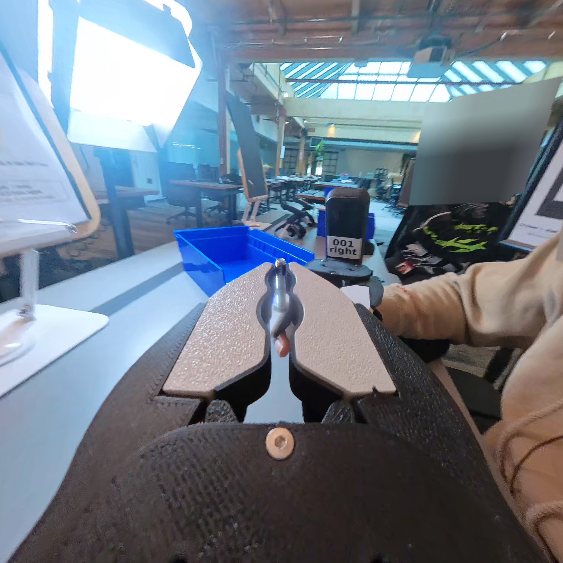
the spot at (451, 75) minus the spot at (229, 228) depth - 407.9 cm
the spot at (166, 139) distance from lens - 58.3 cm
depth at the spot at (526, 28) - 328.6 cm
the spot at (229, 228) distance from the spot at (169, 217) - 404.6 cm
the spot at (51, 459) camera range - 21.5 cm
range to the spot at (169, 217) - 414.8 cm
camera range to the spot at (197, 438) - 5.1 cm
